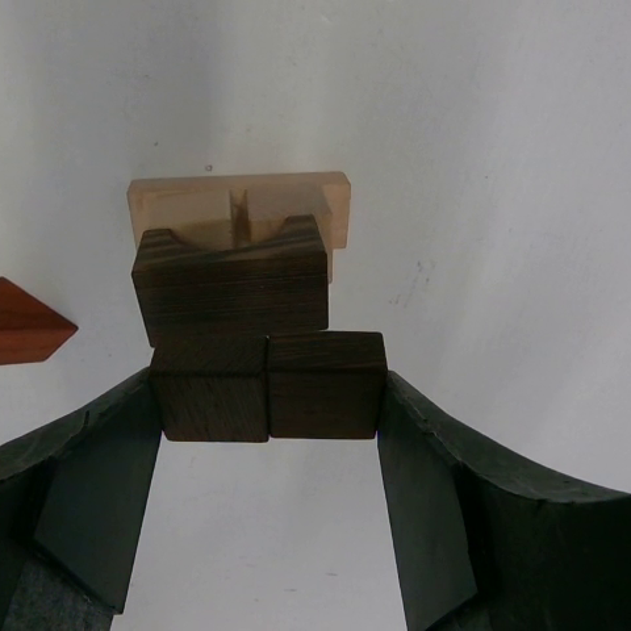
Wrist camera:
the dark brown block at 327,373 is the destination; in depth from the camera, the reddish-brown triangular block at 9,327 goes closer
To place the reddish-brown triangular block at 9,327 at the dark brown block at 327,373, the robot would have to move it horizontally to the right in the image.
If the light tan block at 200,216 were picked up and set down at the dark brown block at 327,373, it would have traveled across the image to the right.
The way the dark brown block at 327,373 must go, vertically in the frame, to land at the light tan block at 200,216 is up.
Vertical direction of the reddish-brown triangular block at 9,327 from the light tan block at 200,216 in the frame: down
